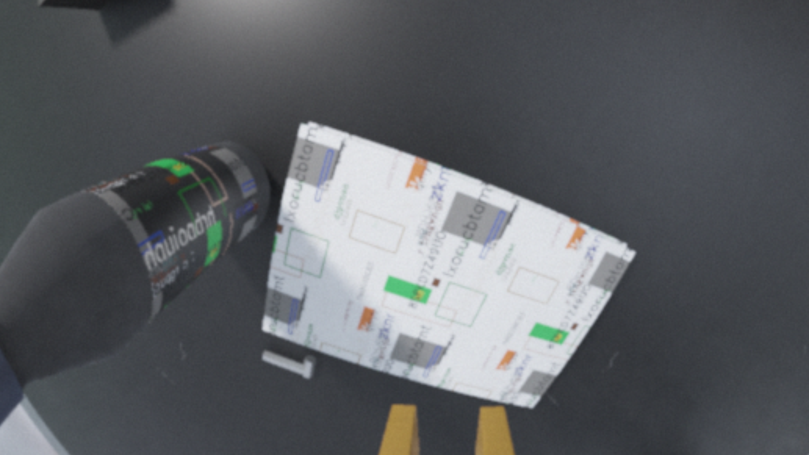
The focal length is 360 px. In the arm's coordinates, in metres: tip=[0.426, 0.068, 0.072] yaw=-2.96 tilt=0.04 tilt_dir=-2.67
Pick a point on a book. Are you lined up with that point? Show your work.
Book: at (431, 271)
Spot straight below the gripper: (444, 288)
Gap right in the picture ≈ -0.006 m
Gap up in the picture ≈ 0.010 m
Picture right, in the arm's axes = (cos(yaw), sin(yaw)) = (cos(-2.96), sin(-2.96)) = (-0.984, -0.181)
Picture up, in the arm's axes = (-sin(yaw), cos(yaw)) = (0.181, -0.984)
Move = gap right * picture right + gap up * picture up = -0.006 * (-0.984, -0.181) + 0.010 * (0.181, -0.984) = (0.008, -0.009) m
New position = tip + move = (0.426, 0.068) + (0.008, -0.009) = (0.434, 0.059) m
Length of the move = sqrt(0.008^2 + (-0.009)^2) = 0.012 m
Lined up (within 0.02 m)? 0.012 < 0.02, so yes
